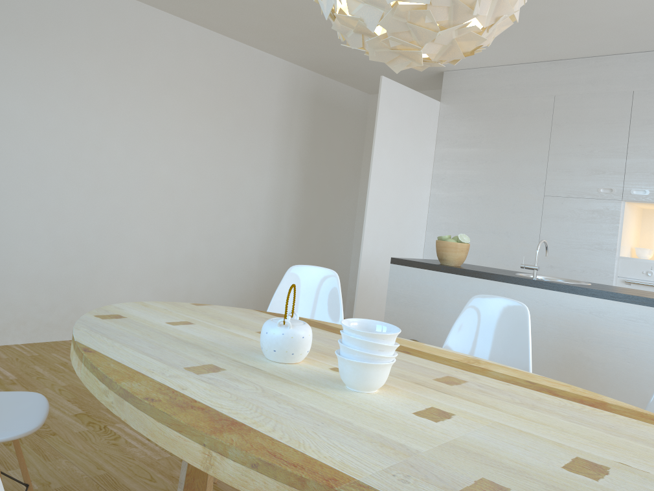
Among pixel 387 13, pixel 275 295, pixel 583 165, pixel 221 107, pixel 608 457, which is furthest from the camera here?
pixel 221 107

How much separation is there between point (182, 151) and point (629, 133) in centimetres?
364

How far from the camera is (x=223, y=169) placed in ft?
17.4

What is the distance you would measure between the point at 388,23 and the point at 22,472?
173 centimetres

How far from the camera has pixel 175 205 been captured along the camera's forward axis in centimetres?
498

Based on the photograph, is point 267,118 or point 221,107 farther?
point 267,118

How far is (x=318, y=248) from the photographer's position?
6433 millimetres

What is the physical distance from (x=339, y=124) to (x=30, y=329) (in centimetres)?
378

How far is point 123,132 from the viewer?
4528 millimetres

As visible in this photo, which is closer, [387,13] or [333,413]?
[333,413]

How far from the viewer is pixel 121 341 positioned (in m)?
1.64

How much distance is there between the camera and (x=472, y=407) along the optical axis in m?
1.40

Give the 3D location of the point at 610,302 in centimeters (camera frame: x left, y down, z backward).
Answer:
(-135, 27, -276)

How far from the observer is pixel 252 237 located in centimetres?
568

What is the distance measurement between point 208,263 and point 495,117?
115 inches

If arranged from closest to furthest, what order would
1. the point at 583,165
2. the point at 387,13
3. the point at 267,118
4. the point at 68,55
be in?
the point at 387,13, the point at 68,55, the point at 583,165, the point at 267,118

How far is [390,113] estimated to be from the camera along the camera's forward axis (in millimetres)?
4889

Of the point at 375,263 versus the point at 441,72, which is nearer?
the point at 375,263

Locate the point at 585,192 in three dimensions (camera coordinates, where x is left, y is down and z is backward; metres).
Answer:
(-2.07, -0.42, -4.57)

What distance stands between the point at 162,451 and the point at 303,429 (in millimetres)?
1804

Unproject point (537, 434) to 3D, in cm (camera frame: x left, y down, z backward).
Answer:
(-45, 40, -126)

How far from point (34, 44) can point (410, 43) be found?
3.47 metres

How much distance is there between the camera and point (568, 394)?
1624 mm
